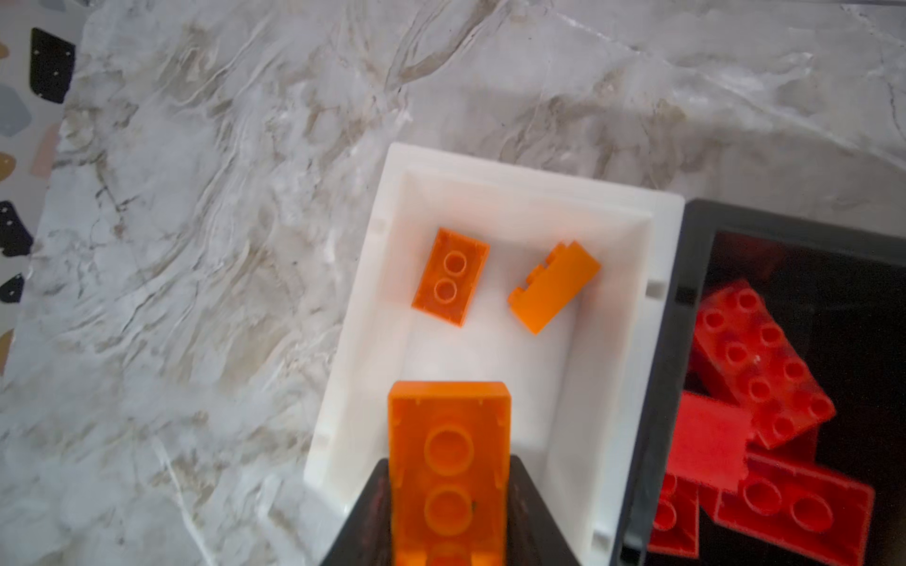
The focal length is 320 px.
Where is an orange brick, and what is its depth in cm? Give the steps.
Position in the image: (448, 425)
Opposite edges: (389, 473), (508, 473)
Size in pixels = 508 - 389 = 119 px
Actual size ≈ 2.9 cm
Distance = focal length × actual size / size in pixels = 320 × 2.9 / 119 = 7.8 cm
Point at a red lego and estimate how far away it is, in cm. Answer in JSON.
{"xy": [753, 372], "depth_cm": 13.9}
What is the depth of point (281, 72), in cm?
23.9
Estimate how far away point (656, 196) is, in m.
0.120
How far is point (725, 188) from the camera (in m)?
0.188
